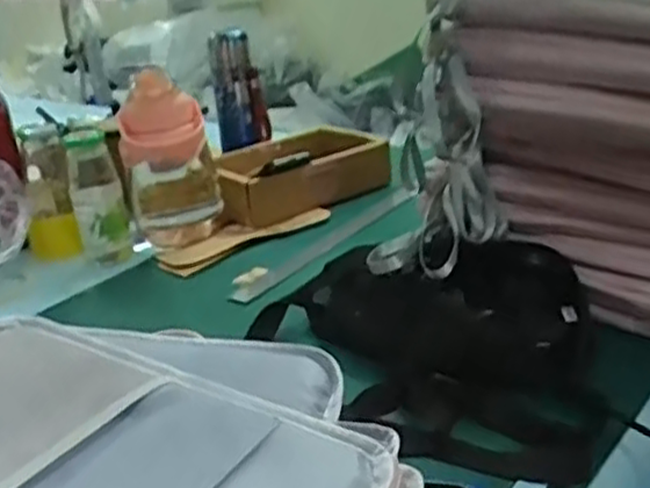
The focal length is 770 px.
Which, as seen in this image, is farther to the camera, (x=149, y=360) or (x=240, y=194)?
(x=240, y=194)

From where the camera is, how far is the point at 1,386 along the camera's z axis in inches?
18.26

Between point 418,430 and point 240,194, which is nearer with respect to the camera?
point 418,430

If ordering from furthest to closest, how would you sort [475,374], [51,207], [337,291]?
[51,207]
[337,291]
[475,374]

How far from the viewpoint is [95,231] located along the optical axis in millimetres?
891

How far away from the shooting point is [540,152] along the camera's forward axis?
2.197ft

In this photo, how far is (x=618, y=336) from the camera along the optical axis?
673 mm

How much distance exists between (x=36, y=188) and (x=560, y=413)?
2.267 ft

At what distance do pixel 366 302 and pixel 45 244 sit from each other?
0.492 metres

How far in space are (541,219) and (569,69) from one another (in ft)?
0.554

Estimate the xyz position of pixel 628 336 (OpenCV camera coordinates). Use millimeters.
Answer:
(265, 81, 675)

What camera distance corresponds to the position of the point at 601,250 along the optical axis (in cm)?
68.7

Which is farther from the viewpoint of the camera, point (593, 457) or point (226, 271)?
point (226, 271)

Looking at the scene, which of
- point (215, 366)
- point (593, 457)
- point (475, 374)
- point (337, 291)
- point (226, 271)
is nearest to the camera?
point (215, 366)

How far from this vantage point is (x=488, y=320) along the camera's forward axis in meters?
0.641

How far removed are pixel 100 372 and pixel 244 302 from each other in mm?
330

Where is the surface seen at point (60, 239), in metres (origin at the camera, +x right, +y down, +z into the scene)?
(-0.327, -0.005, 0.951)

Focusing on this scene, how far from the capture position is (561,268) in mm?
664

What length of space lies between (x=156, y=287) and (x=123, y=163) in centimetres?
16.0

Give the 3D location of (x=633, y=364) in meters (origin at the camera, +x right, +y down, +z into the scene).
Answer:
(0.260, 0.101, 0.653)

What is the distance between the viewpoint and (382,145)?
1.016 meters

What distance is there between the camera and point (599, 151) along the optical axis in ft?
2.055

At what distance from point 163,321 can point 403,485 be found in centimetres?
44.0
